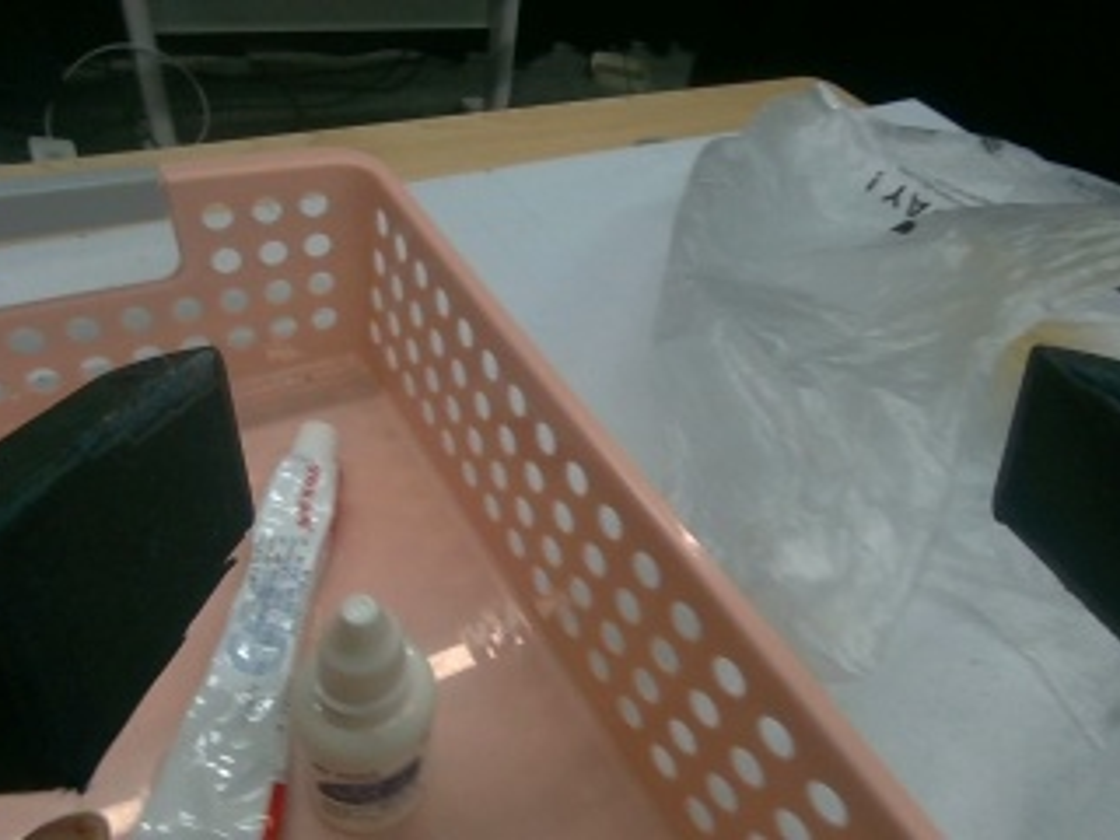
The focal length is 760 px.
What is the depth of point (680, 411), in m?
0.31
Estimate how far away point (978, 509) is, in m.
0.30
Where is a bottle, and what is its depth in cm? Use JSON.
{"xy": [365, 684], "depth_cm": 14.3}
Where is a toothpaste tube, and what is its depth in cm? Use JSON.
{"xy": [222, 782], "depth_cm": 17.9}
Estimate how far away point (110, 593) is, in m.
0.06
